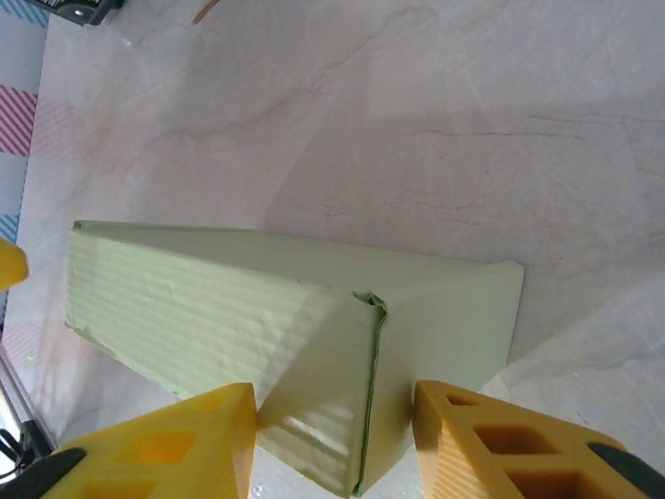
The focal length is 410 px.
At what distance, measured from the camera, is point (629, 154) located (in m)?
0.135

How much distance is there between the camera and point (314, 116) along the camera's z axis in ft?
0.731

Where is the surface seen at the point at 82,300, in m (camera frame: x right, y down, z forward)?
(-0.094, 0.019, 0.155)

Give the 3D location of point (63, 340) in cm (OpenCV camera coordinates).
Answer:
(-28.2, 9.6, 43.3)

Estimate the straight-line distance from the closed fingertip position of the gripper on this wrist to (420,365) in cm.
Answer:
2.2

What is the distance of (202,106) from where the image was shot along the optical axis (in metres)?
0.289

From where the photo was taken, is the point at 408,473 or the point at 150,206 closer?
the point at 408,473

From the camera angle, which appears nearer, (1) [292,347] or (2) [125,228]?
(1) [292,347]

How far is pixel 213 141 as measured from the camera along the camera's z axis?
27.9 cm

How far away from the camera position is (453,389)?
0.274 feet

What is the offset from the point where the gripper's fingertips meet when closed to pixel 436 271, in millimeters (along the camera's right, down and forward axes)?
(31, -29, 29)

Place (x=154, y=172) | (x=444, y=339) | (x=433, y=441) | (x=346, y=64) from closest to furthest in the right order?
(x=433, y=441)
(x=444, y=339)
(x=346, y=64)
(x=154, y=172)

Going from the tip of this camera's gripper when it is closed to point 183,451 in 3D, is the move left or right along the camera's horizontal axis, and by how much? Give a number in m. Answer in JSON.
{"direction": "left", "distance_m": 0.027}

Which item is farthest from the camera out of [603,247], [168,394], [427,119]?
[168,394]

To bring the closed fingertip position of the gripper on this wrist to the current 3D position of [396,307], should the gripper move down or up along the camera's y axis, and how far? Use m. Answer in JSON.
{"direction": "up", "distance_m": 0.024}

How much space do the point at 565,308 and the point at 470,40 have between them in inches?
4.53

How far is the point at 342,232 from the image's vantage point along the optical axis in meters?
0.208

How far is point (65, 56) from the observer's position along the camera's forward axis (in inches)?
18.02

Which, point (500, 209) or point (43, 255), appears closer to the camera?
point (500, 209)

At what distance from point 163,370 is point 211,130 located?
0.659ft

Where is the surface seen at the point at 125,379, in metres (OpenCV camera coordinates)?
(-0.172, 0.110, 0.345)

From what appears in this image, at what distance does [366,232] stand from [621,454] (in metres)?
0.147

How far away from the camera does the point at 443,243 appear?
0.175m

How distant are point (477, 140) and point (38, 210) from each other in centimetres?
52.9

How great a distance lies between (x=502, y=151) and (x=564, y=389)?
0.092 meters

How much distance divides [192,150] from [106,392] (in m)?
0.236

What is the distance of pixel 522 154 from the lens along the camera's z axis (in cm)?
15.6
